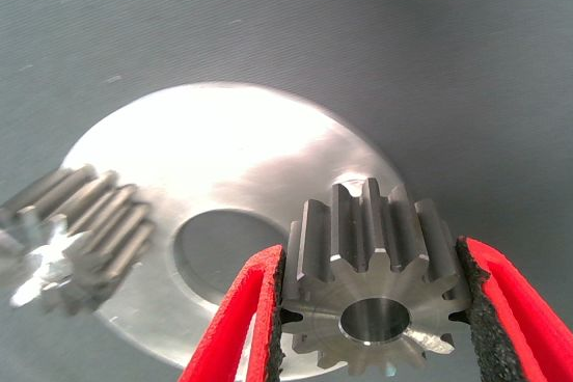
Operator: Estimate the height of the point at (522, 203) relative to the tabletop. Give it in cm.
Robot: Roughly 0.0 cm
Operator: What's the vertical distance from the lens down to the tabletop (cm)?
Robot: Roughly 12.2 cm
